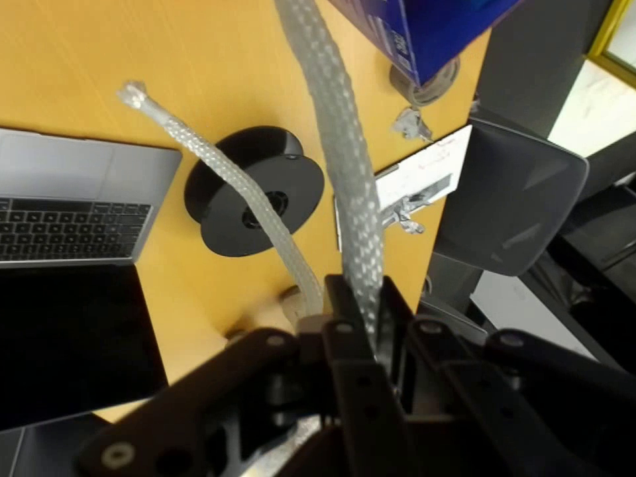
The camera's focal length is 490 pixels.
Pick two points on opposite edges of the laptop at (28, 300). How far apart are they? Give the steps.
True size ≈ 32.1 cm
Edge pixels: (24, 425), (34, 133)
Size in the image = √((34 − 24)² + (425 − 133)²) = 292 px
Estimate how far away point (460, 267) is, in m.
4.591
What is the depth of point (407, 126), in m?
0.820
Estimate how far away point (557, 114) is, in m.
3.286
